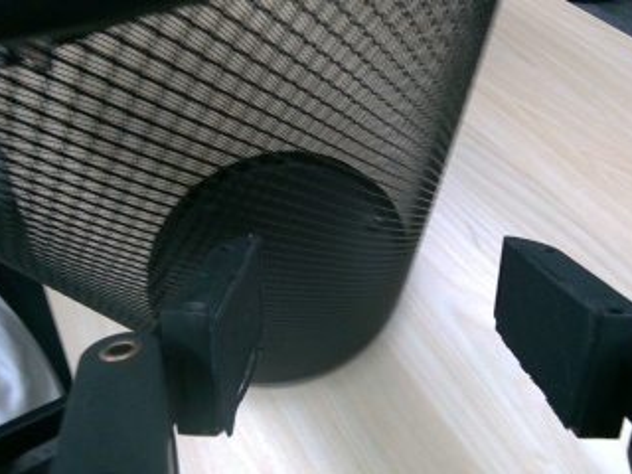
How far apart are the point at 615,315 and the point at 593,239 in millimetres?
298

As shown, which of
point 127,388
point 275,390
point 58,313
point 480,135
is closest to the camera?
point 127,388

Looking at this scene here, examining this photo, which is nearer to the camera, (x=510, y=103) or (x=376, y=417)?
(x=376, y=417)

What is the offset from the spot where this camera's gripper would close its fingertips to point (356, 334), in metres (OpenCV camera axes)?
(0.010, 0.055, 0.155)

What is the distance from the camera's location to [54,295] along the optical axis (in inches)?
13.33

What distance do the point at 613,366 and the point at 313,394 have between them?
0.760 feet

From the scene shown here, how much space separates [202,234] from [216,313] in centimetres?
9.6

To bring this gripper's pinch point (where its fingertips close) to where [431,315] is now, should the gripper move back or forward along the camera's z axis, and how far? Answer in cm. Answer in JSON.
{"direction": "forward", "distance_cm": 18.5}

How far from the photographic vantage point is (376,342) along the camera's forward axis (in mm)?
291

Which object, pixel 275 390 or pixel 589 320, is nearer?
pixel 589 320

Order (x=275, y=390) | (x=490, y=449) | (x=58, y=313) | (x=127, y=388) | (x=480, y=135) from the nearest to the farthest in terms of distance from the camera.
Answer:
(x=127, y=388) → (x=490, y=449) → (x=275, y=390) → (x=58, y=313) → (x=480, y=135)

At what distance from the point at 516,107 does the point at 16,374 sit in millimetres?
467

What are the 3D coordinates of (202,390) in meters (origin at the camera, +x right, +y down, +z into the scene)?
(-0.018, 0.024, 0.068)

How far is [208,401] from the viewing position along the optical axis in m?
0.07

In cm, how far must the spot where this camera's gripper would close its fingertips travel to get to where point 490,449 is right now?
20.3

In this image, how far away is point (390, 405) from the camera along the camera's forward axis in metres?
0.27

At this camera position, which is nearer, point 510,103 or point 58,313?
point 58,313

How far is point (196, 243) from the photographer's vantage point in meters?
0.16

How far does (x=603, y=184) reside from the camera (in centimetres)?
33.8

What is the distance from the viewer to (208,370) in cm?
6.8

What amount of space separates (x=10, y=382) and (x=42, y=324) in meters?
0.07

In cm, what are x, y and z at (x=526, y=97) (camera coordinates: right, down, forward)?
(20.2, -13.4, 39.8)

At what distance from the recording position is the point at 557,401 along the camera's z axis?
75mm

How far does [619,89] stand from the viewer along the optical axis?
0.39 meters

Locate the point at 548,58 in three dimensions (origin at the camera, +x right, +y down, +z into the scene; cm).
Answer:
(23.9, -18.4, 42.5)

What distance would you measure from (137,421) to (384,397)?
242mm

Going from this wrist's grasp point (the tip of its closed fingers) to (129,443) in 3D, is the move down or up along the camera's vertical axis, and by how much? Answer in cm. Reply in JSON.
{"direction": "down", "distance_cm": 1.7}
